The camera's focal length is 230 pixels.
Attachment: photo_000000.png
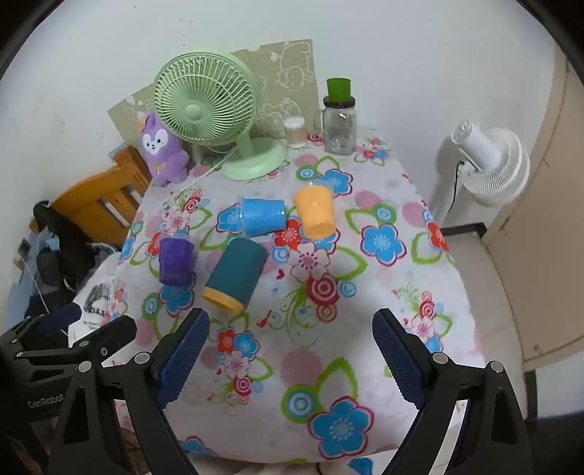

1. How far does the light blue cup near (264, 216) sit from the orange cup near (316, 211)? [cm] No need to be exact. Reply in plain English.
The distance separating the orange cup near (316, 211) and the light blue cup near (264, 216) is roughly 9 cm.
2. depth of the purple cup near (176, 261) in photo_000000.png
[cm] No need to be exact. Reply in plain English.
From the lens, the purple cup near (176, 261) in photo_000000.png is about 35 cm away.
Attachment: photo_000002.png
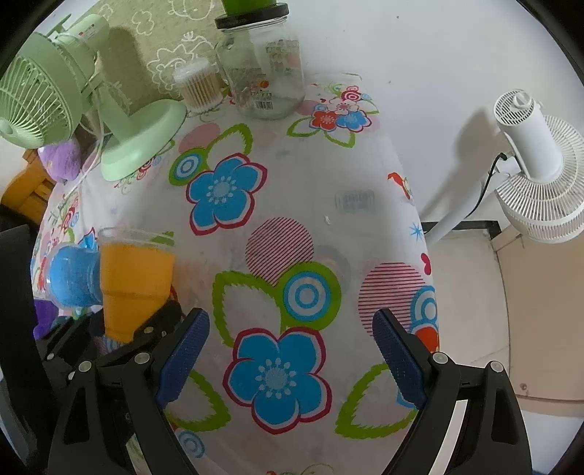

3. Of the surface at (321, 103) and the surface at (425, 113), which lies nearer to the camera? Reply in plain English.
Of the surface at (321, 103) and the surface at (425, 113), nearest the camera position is the surface at (321, 103).
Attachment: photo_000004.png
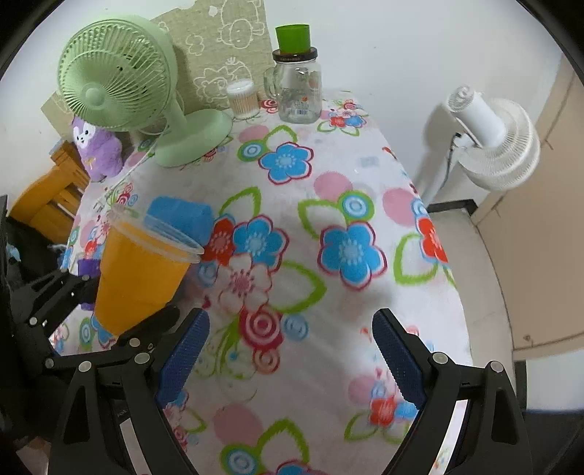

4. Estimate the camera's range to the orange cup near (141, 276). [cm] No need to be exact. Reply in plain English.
Measured from the camera, the orange cup near (141, 276) is 11 cm away.
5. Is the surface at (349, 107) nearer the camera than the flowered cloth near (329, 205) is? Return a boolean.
false
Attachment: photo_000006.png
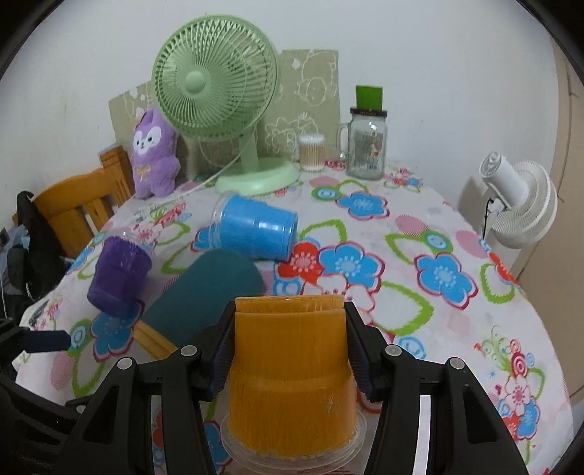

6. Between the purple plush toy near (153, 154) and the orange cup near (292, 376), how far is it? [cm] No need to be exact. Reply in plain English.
The vector from the orange cup near (292, 376) to the purple plush toy near (153, 154) has a length of 51 cm.
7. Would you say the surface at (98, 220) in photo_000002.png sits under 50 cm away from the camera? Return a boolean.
true
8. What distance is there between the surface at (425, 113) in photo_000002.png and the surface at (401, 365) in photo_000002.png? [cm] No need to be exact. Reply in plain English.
Measured point to point, the surface at (425, 113) in photo_000002.png and the surface at (401, 365) in photo_000002.png are 48 cm apart.
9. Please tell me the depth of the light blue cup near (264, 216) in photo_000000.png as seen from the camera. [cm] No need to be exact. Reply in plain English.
From the lens, the light blue cup near (264, 216) in photo_000000.png is about 37 cm away.
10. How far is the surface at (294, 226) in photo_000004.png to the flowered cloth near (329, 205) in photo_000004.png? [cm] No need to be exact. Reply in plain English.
The distance from the surface at (294, 226) in photo_000004.png to the flowered cloth near (329, 205) in photo_000004.png is 5 cm.
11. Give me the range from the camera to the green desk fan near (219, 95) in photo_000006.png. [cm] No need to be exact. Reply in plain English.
From the lens, the green desk fan near (219, 95) in photo_000006.png is about 24 cm away.
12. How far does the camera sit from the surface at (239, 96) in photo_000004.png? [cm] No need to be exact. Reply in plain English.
The surface at (239, 96) in photo_000004.png lies at roughly 35 cm from the camera.
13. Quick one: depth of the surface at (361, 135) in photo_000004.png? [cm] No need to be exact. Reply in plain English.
In camera coordinates, the surface at (361, 135) in photo_000004.png has a depth of 34 cm.
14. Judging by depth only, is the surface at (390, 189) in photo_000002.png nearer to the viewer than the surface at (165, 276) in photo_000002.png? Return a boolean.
false
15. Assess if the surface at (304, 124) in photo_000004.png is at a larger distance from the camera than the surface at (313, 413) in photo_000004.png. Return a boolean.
true
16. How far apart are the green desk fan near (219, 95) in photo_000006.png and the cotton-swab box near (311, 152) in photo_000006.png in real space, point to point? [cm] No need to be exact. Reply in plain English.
The direct distance between the green desk fan near (219, 95) in photo_000006.png and the cotton-swab box near (311, 152) in photo_000006.png works out to 24 cm.
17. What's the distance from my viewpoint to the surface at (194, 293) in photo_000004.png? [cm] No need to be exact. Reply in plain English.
The surface at (194, 293) in photo_000004.png has a depth from the camera of 26 cm.
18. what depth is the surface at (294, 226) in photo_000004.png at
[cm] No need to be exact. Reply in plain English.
The distance between the lens and the surface at (294, 226) in photo_000004.png is 28 cm.
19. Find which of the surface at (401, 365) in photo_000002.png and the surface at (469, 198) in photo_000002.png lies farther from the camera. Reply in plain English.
Comparing how far the surface at (401, 365) in photo_000002.png and the surface at (469, 198) in photo_000002.png are from the camera, the farther is the surface at (469, 198) in photo_000002.png.
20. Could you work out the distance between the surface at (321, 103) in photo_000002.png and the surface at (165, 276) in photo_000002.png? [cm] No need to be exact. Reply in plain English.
Measured point to point, the surface at (321, 103) in photo_000002.png and the surface at (165, 276) in photo_000002.png are 26 cm apart.
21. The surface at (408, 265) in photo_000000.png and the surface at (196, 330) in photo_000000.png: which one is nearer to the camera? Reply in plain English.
Between the surface at (408, 265) in photo_000000.png and the surface at (196, 330) in photo_000000.png, the one closer to the camera is the surface at (196, 330) in photo_000000.png.
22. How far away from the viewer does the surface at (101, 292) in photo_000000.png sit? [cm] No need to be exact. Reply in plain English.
From where the picture was taken, the surface at (101, 292) in photo_000000.png is about 51 cm away.
